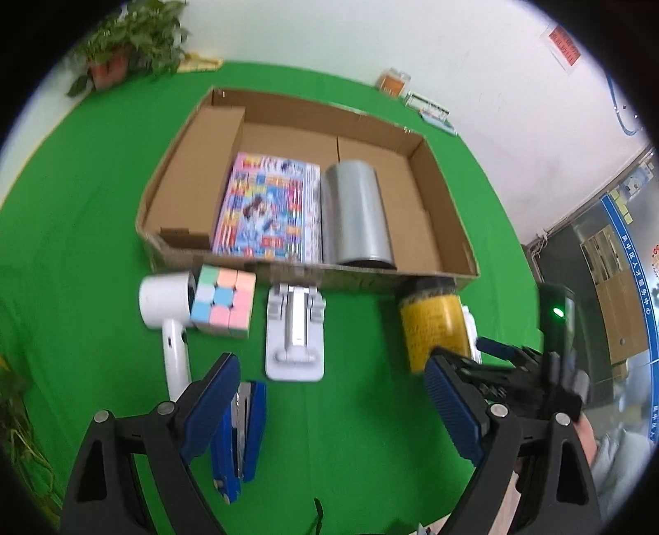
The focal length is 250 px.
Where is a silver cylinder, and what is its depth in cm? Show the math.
Location: (356, 214)
Opposite edges: (321, 216), (384, 213)
Size in the image = √((384 − 321)² + (216 − 213)²) = 63 px
Physical size ≈ 7.7 cm
Depth = focal length × physical size / size in the image = 250 × 7.7 / 63 = 30.6 cm
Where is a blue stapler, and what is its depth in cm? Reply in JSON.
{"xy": [241, 432], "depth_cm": 19.7}
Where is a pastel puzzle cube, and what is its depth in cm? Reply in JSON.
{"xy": [225, 303], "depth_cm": 22.6}
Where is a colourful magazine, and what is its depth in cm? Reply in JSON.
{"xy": [269, 205], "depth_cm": 29.8}
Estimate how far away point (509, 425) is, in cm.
5.5
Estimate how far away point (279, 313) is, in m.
0.277
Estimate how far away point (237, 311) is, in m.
0.227
